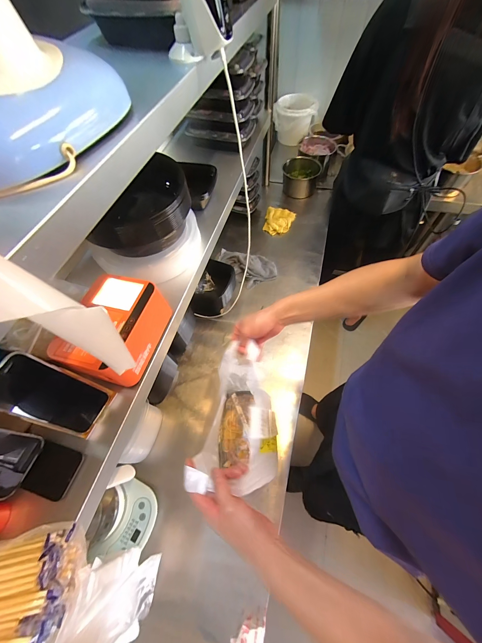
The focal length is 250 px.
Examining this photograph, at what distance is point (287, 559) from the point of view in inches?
11.47

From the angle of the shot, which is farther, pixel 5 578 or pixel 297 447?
pixel 297 447

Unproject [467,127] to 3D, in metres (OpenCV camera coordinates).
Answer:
(0.578, -0.495, 0.616)

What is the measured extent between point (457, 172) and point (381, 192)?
0.387m

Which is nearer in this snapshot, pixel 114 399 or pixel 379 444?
pixel 379 444

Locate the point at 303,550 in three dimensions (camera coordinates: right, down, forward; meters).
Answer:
(0.275, 1.002, 1.050)

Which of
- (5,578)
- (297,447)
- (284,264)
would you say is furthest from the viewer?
(297,447)

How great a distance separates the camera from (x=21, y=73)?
0.252 m

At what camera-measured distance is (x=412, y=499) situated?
10.12 inches

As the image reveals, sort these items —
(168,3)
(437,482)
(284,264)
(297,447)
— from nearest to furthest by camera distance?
(437,482)
(168,3)
(284,264)
(297,447)

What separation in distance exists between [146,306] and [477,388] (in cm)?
44.5

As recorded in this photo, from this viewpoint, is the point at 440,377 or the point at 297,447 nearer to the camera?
the point at 440,377

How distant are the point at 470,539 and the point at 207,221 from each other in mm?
702

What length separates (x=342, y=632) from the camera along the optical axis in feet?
0.801

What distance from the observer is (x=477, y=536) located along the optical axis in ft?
0.616

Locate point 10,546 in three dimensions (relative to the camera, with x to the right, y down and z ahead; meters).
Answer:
(-0.259, 0.253, 0.285)

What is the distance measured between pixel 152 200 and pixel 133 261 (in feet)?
0.455

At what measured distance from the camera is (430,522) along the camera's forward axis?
23.4 centimetres

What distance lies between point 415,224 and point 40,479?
123.7 centimetres

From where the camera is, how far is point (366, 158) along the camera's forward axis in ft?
2.446

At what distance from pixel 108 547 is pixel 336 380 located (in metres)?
1.195

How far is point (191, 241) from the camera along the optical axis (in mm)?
574

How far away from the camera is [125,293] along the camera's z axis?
1.439 feet
